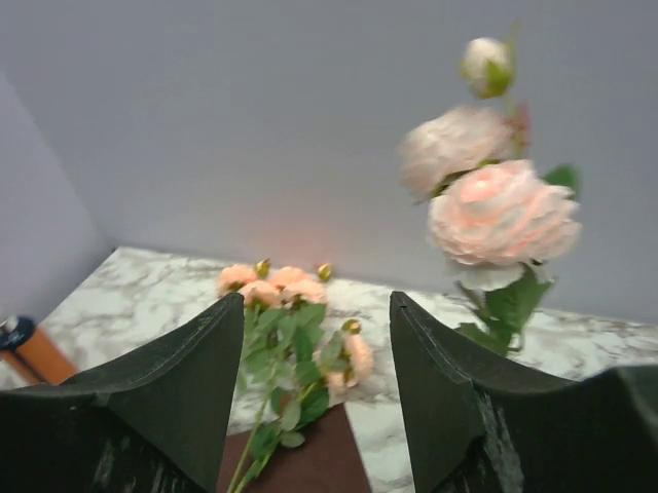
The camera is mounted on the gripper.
depth reading for the surface at (635, 50) ... 40.3 centimeters
viewer distance to the surface at (410, 350) ... 10.8 centimeters
sensor-to-surface at (63, 457) distance ... 5.5 centimeters
the surface at (484, 422) depth from viewpoint ... 5.6 centimeters
